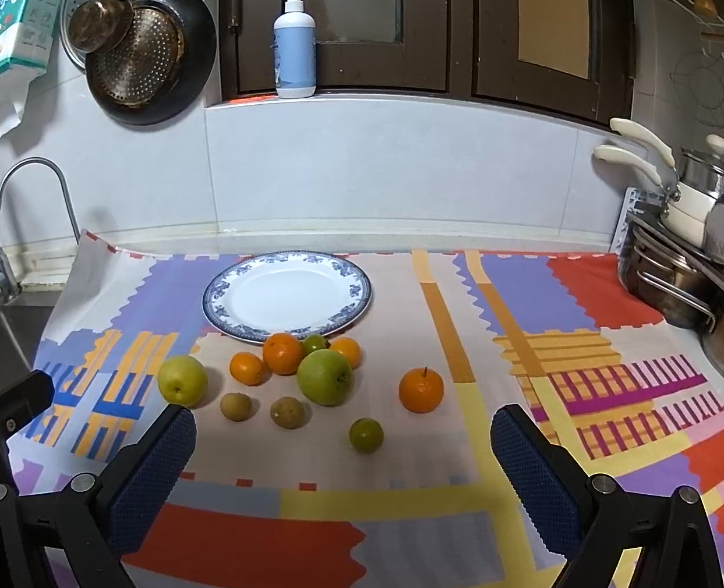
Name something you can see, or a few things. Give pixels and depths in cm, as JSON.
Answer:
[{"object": "small green lime", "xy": [366, 435], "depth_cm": 26.6}, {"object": "green apple", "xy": [325, 378], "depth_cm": 29.5}, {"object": "blue-rimmed white plate", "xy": [288, 301], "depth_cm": 45.4}, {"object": "yellow-green pear", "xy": [183, 381], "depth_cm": 28.3}, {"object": "bright patterned cloth", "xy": [397, 539], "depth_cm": 20.8}, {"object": "stem", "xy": [426, 372], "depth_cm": 30.4}]

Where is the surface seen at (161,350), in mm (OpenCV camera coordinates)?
(-230, 65, 365)

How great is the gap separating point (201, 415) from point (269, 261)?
28.4cm

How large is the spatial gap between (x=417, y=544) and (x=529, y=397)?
0.621 feet

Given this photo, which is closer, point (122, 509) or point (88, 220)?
point (122, 509)

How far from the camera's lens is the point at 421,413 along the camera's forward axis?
1.017 ft

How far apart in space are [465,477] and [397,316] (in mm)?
222

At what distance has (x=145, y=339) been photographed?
14.88 inches

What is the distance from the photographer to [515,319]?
1.431 feet

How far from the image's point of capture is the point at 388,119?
0.467 m

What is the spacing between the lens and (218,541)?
0.639 feet

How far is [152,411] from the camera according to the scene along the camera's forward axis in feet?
0.947

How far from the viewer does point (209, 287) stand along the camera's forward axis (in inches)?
18.01

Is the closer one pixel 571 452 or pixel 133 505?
pixel 133 505

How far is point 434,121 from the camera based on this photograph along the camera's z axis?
47.0 cm

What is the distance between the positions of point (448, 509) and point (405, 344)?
0.197 metres

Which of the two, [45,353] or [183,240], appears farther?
[183,240]

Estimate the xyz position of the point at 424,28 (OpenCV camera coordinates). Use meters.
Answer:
(0.104, -0.416, 0.445)
